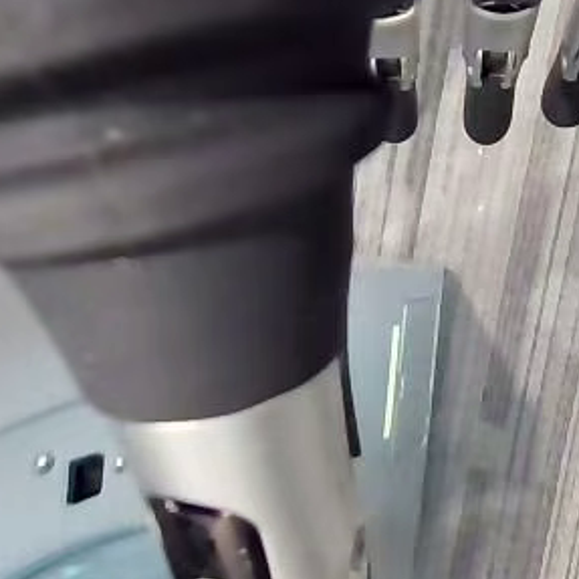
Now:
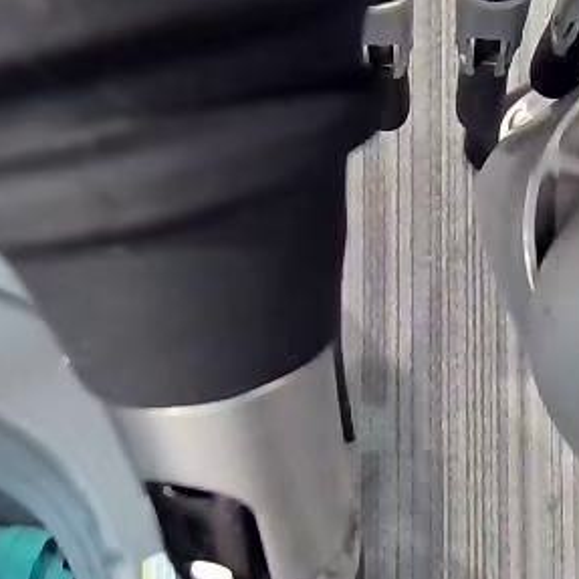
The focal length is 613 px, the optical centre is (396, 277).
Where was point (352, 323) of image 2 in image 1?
[482, 339]
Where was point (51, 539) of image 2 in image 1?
out of view
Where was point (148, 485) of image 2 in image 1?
on the gripper
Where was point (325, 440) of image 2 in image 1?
on the gripper
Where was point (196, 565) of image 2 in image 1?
on the gripper
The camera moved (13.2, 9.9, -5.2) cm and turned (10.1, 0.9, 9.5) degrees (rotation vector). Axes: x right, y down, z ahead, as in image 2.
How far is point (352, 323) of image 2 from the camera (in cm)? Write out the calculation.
Match in image 1: (482, 339)
Lens distortion: small
With the camera's turn undone = (482, 339) rotated by (-10.1, -0.9, -9.5) degrees = (493, 436)
Disparity in x = 493 - 352 = 141 px
Pixels from centre = 493 - 396 = 97 px
Depth = (focal length * move right - pixels from centre * move ahead) / disparity = (613 * 13.2 - 97 * (-5.2)) / 141 = (8091.6 - (-504.4)) / 141 = 8596 / 141 = 61.0 cm
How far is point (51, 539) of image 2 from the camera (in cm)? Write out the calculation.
Match in image 1: out of view, so can't triangulate
Depth by eye ~ 31.7 cm
